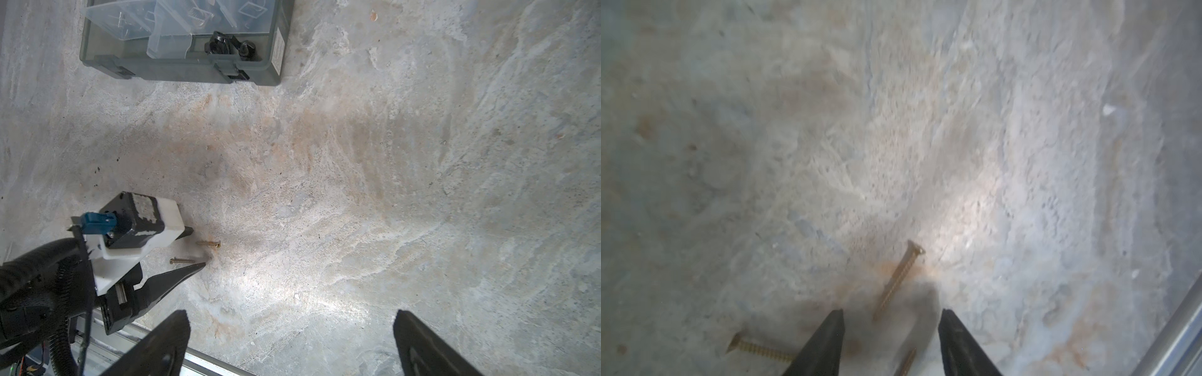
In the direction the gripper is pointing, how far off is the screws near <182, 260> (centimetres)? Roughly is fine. Approx. 17 cm.
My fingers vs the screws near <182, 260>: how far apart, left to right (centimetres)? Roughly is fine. My estimate is 15 cm to the left.
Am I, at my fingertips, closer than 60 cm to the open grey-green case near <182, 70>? Yes
